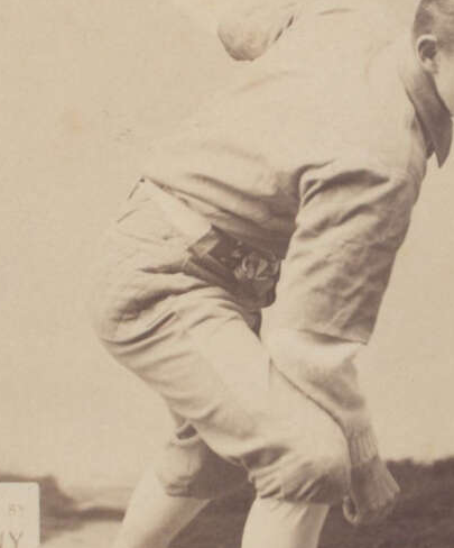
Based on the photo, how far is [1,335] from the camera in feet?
6.37

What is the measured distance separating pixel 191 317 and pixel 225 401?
0.46 feet

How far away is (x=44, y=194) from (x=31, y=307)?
18cm

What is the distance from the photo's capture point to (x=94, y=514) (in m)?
1.94

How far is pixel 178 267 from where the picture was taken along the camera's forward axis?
180cm

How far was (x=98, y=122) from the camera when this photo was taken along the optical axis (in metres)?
1.96

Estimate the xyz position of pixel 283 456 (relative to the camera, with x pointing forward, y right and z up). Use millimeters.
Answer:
(1687, 78, -255)

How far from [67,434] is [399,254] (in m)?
0.60

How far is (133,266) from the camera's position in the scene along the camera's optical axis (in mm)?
1832

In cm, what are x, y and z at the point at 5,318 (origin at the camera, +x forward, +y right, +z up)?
(194, -36, -7)

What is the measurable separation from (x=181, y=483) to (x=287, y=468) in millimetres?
263

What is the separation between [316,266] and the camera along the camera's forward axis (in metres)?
1.68

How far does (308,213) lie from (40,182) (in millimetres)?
494

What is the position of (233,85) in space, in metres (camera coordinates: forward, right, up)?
(1.86, 0.01, 0.29)

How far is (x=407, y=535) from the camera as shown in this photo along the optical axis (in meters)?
2.00

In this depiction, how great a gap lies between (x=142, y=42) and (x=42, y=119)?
0.21 meters

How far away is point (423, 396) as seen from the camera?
192 centimetres

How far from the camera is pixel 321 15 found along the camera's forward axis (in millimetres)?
1861
